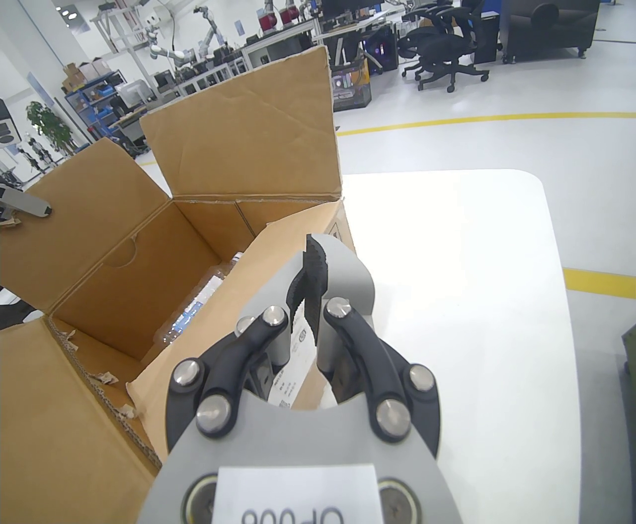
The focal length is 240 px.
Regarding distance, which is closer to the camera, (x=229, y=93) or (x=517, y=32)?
(x=229, y=93)

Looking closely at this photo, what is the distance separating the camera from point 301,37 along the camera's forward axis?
3014mm

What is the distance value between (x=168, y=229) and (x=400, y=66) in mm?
4121

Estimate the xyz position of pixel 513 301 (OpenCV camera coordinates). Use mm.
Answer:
(240, 58, 269)

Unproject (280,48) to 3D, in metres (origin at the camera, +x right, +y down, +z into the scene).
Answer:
(-0.400, -2.735, 3.052)

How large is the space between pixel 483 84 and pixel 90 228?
3076 mm

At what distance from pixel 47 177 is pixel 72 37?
6.771 m

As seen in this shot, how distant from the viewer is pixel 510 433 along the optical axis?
0.643 ft

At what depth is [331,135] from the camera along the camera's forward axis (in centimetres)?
20.7

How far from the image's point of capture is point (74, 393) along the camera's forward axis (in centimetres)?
15.8

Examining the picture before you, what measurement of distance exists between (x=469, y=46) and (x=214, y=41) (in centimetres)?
468.4

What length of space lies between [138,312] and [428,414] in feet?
1.392

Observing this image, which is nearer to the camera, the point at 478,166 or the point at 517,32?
the point at 478,166

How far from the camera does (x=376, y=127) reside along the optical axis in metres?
2.158

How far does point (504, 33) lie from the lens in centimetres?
217.8

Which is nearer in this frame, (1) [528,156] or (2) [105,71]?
(1) [528,156]

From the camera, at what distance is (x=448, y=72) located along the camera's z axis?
2.269 m

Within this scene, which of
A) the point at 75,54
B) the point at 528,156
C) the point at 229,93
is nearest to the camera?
the point at 229,93

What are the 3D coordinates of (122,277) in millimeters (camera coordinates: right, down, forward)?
(-270, 35, 336)

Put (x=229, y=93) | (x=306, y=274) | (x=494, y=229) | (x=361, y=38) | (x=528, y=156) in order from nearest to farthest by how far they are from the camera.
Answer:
1. (x=306, y=274)
2. (x=229, y=93)
3. (x=494, y=229)
4. (x=528, y=156)
5. (x=361, y=38)

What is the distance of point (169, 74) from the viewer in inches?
169.59

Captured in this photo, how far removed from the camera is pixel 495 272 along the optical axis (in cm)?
29.9

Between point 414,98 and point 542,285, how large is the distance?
2770 millimetres
